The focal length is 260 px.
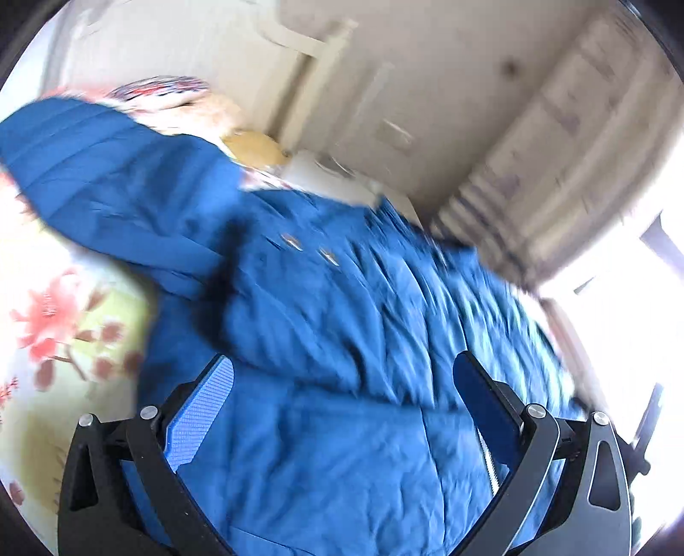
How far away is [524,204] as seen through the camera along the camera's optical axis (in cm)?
67.9

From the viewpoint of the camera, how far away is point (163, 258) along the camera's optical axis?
0.132m

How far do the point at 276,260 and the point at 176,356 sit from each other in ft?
0.297

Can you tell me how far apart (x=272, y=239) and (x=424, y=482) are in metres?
0.197

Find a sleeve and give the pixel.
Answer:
[90,180]

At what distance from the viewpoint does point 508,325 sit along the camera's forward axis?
32.5cm

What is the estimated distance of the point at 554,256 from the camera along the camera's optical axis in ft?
1.546

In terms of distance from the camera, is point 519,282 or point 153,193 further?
point 519,282

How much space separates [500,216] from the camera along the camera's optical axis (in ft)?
2.486

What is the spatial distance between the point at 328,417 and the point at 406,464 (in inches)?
2.38

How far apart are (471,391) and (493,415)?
0.018m

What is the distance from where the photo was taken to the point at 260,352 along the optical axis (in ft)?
0.459

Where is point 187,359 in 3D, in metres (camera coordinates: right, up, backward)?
(-0.085, -0.041, -0.121)

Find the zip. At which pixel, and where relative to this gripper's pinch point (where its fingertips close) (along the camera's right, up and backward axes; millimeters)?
(492, 466), offset (126, -121, -25)

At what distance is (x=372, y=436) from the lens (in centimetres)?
14.2

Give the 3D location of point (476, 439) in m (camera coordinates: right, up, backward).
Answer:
(0.112, -0.131, -0.172)

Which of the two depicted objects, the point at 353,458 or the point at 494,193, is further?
the point at 494,193

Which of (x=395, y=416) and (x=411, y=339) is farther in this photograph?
(x=411, y=339)

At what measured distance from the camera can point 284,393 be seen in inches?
5.54
